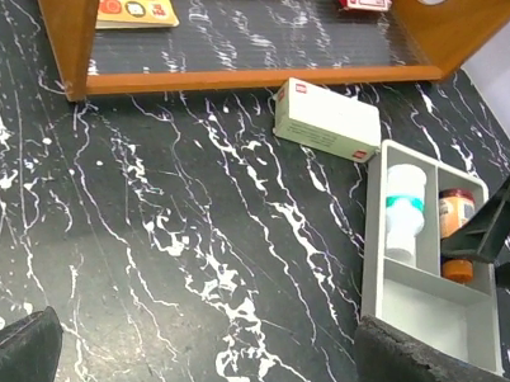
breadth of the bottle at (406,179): 36 millimetres
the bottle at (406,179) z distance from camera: 510 millimetres
